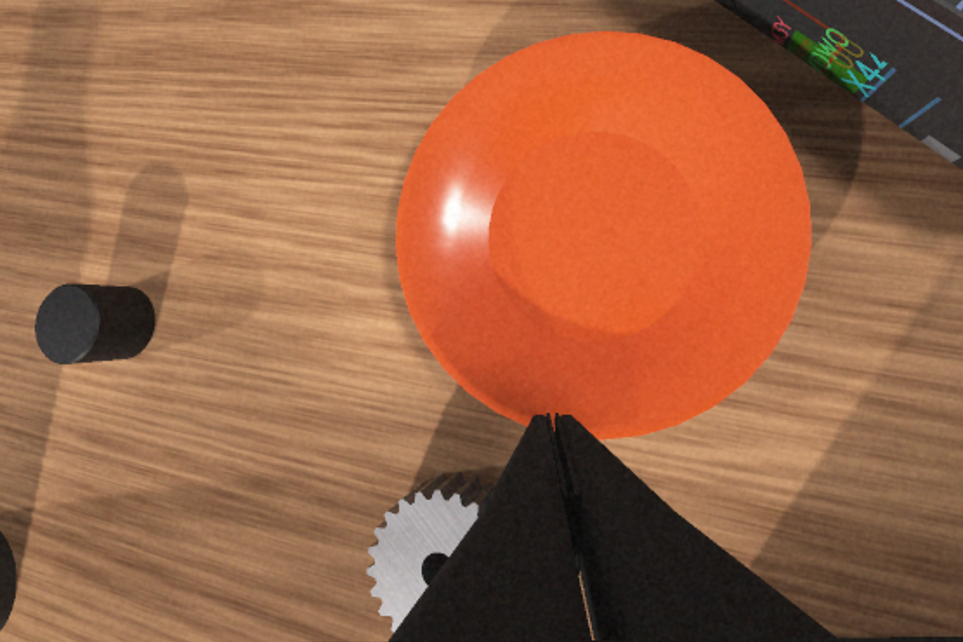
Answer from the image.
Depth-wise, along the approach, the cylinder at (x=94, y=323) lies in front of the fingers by 11.2 centimetres.
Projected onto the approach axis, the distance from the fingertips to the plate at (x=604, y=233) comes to 9.4 centimetres.
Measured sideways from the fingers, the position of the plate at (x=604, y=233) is 2.8 centimetres to the right.
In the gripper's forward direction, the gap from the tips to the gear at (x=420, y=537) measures 7.1 centimetres.
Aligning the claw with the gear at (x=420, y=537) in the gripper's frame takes 3.9 centimetres to the left and 6.4 centimetres down.
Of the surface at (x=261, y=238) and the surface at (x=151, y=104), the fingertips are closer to the surface at (x=261, y=238).
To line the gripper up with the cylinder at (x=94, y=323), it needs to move 17.7 centimetres to the left.
